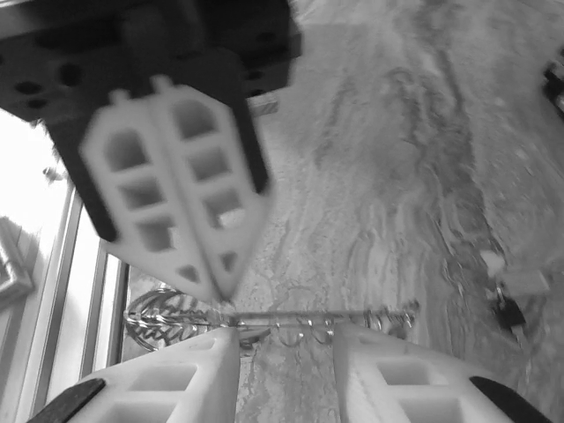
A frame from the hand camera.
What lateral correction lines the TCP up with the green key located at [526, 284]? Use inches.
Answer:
Looks like 7.3 inches to the right.
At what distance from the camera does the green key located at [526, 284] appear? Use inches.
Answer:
I'd estimate 10.3 inches.
